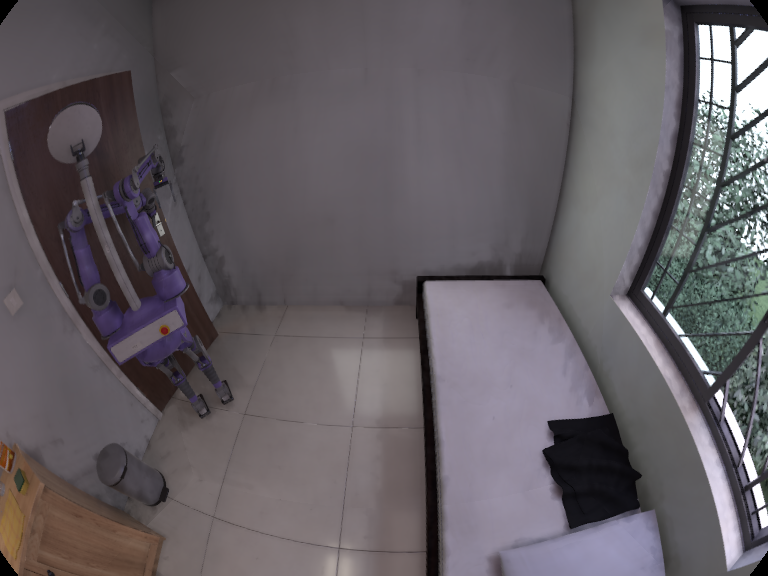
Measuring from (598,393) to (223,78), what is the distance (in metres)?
2.66

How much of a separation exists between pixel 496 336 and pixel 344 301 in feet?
3.93

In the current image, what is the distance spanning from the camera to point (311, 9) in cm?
93.6

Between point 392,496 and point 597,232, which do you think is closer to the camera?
point 392,496

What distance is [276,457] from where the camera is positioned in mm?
1212

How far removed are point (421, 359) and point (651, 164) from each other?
1.46 metres

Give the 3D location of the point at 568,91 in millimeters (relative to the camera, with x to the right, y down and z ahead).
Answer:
(1090, -1161, 1113)

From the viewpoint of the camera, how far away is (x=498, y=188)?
155.3 centimetres

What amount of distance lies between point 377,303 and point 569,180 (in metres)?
1.62

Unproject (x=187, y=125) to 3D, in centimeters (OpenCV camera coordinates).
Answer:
(-129.4, -107.0, 130.9)

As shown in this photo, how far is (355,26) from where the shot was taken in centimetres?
101.5

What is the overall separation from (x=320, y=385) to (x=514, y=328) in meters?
1.17

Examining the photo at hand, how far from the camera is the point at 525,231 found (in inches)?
67.46

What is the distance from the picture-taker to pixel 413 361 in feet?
5.63

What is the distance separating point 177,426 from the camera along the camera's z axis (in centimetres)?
128.6

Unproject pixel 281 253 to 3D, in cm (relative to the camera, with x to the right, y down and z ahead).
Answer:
(-73.4, -24.7, 190.8)

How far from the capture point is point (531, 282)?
172.1 centimetres

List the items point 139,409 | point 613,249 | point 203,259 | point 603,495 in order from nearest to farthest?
point 603,495 < point 613,249 < point 139,409 < point 203,259

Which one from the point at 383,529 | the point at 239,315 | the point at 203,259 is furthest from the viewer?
the point at 239,315

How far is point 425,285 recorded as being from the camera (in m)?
1.76

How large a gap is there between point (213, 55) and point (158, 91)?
51.5 centimetres

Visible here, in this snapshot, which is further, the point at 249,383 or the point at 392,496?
the point at 249,383

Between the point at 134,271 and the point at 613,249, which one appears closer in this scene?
the point at 613,249
